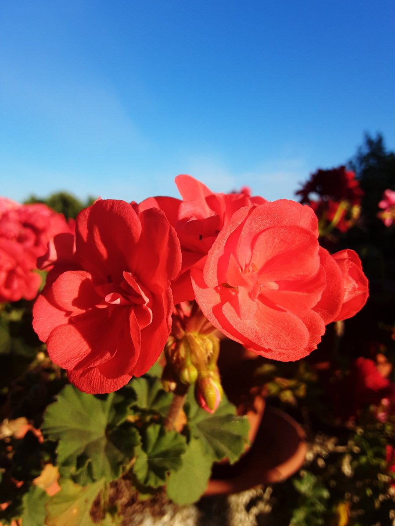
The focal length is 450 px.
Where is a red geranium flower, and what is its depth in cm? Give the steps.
Location: (110, 296)
Edges: (82, 389), (136, 214)
Span in the image = √((136 - 82)² + (389 - 214)²) = 183 px
Actual span ≈ 5.3 cm
Distance = focal length × actual span / span in the image = 450 × 5.3 / 183 = 13.0 cm
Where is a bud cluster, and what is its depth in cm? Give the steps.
Location: (193, 357)
Edges: (184, 303), (202, 408)
Span in the image = √((202 - 184)² + (408 - 303)²) = 107 px
Actual span ≈ 3.6 cm
Distance = focal length × actual span / span in the image = 450 × 3.6 / 107 = 15.1 cm
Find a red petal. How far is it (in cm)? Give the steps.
Location: (156, 251)
Edges: (155, 208), (157, 292)
Span in the image = √((157 - 155)² + (292 - 208)²) = 84 px
Actual span ≈ 2.3 cm
Distance = focal length × actual span / span in the image = 450 × 2.3 / 84 = 12.3 cm
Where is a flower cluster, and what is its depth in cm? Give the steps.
Location: (189, 264)
Edges: (36, 301), (357, 259)
Span in the image = √((357 - 36)² + (301 - 259)²) = 324 px
Actual span ≈ 9.3 cm
Distance = focal length × actual span / span in the image = 450 × 9.3 / 324 = 12.9 cm
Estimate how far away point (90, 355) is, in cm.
13.2
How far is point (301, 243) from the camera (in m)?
0.127
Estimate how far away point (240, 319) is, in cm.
12.4
